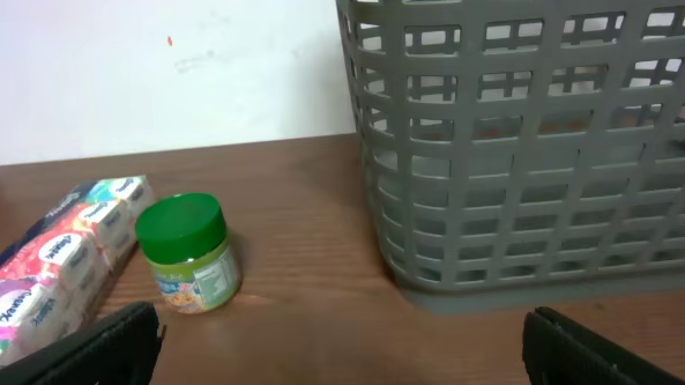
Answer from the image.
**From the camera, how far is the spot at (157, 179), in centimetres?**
The spot at (157, 179) sits about 53.6 centimetres away.

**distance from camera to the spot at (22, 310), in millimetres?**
Somewhere near 260 millimetres.

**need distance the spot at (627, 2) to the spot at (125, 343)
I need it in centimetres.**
Approximately 21.4 centimetres.

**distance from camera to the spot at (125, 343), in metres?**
The depth is 0.082 metres.

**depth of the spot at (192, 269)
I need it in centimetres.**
About 28.9 centimetres.

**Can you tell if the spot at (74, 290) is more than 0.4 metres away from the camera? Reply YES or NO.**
NO.

